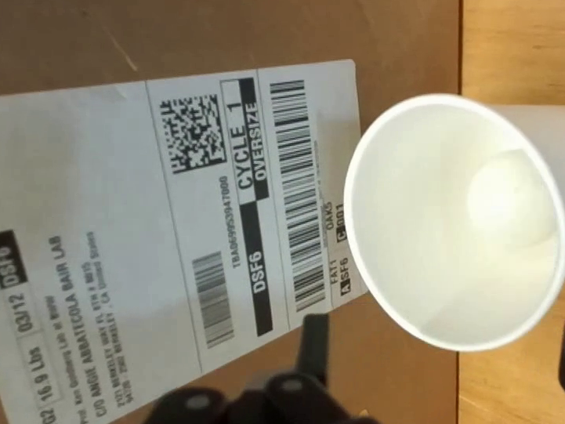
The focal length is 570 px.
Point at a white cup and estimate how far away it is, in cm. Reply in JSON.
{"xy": [491, 189], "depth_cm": 25.9}
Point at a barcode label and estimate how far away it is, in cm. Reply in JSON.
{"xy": [209, 269], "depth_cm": 19.9}
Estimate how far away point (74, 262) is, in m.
0.167
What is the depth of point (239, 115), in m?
0.197
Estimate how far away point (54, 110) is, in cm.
15.5
